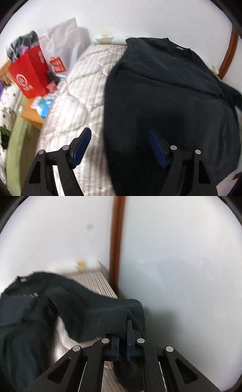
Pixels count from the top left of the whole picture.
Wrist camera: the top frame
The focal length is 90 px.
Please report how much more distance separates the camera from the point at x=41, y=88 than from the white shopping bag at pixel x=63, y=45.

60 mm

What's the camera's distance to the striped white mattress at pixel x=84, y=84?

206 mm

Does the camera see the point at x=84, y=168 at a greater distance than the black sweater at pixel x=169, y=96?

nope

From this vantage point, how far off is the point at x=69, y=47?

315 mm

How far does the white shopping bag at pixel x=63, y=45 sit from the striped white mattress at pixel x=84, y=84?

270 mm

